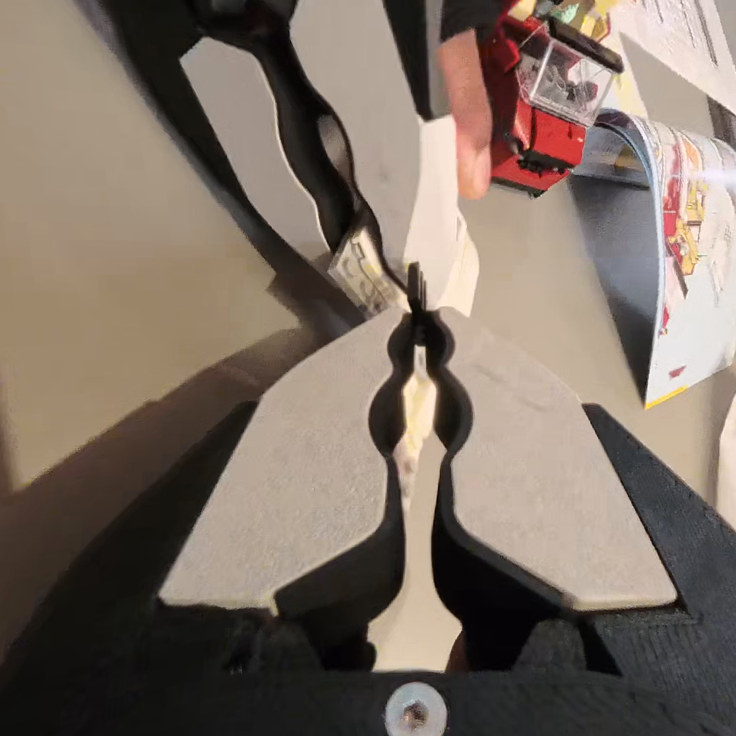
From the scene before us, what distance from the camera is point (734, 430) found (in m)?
0.296

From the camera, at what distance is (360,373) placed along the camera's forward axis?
10.4cm

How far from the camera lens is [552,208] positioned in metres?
0.272

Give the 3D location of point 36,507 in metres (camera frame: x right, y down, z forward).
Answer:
(-0.074, 0.031, 0.133)

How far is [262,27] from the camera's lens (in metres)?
0.153

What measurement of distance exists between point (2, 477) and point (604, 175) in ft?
1.033

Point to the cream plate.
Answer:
[467, 276]

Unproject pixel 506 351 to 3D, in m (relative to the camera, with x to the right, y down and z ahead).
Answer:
(0.029, -0.004, 0.106)

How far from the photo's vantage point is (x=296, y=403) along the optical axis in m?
0.098

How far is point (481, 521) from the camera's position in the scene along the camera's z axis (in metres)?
0.073

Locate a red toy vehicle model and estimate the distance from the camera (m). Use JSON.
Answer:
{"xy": [540, 114], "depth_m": 0.218}

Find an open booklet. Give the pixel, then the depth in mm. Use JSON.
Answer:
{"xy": [698, 250], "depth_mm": 274}

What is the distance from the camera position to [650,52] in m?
0.401

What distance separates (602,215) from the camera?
0.975ft

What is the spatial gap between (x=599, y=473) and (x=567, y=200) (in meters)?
0.245
